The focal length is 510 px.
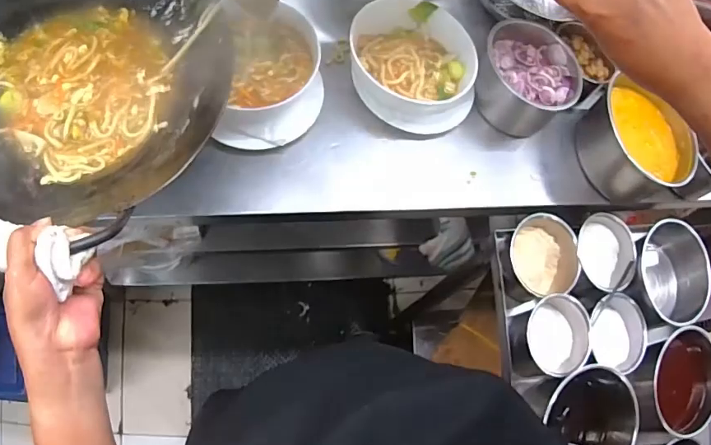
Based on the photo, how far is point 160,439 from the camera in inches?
49.05

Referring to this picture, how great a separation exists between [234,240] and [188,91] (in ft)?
1.770

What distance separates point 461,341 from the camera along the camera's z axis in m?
1.049

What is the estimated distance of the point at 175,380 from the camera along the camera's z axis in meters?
1.323

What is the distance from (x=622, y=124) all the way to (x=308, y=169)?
515 mm

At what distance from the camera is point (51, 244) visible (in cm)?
31.8

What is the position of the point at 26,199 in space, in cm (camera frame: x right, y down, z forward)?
(-33.1, -2.3, 43.9)

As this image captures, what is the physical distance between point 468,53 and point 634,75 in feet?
1.452

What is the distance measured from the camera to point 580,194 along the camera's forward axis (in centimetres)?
79.0

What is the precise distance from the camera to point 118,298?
1.326 meters

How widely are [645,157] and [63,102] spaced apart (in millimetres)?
831

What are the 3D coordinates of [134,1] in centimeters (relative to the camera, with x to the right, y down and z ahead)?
(-27.3, -28.8, 56.7)

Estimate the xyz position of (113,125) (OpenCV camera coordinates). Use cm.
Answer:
(-26.0, -10.6, 50.1)

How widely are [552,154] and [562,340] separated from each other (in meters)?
0.293

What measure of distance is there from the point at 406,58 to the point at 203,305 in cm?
96.0

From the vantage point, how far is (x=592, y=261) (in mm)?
757

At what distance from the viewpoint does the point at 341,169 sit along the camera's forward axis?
2.380ft

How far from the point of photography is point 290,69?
66.4 centimetres
